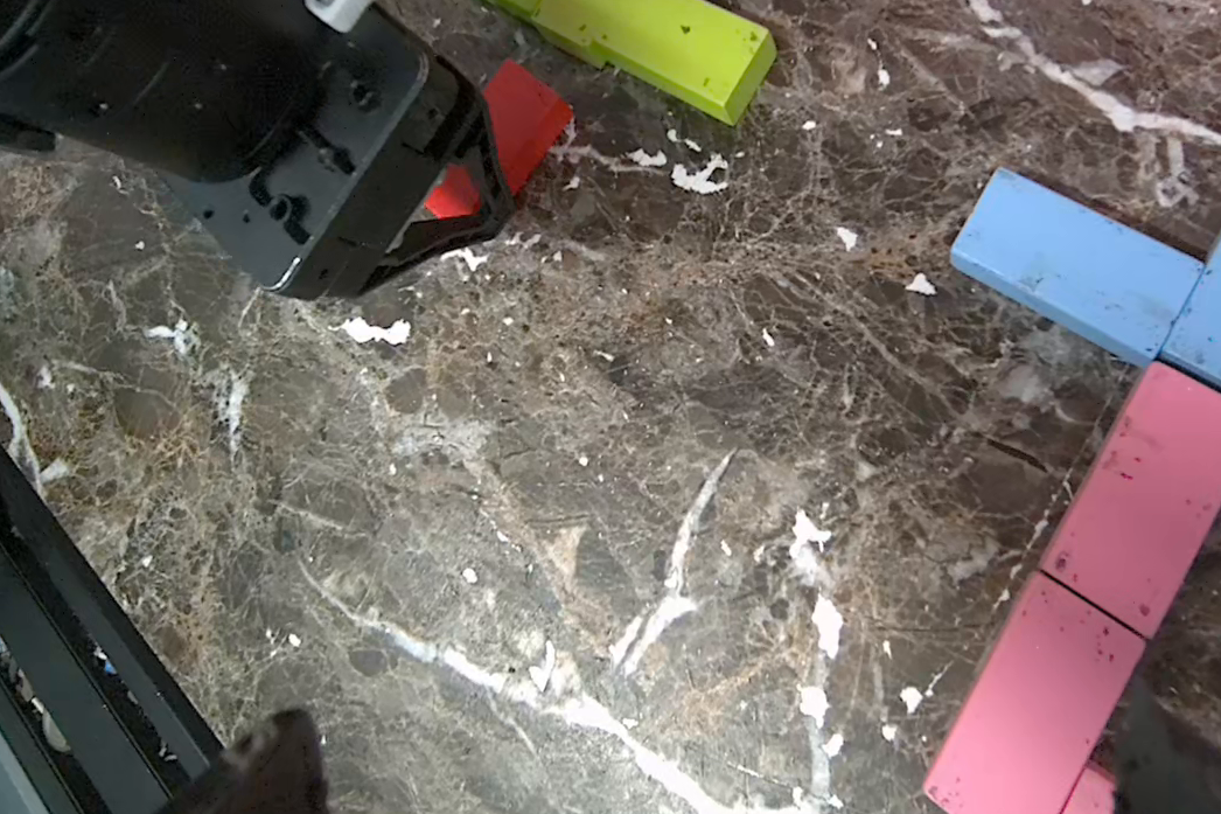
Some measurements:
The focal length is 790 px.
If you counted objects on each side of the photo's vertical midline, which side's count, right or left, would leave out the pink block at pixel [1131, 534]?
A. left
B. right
A. left
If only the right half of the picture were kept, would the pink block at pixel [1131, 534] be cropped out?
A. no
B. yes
A. no
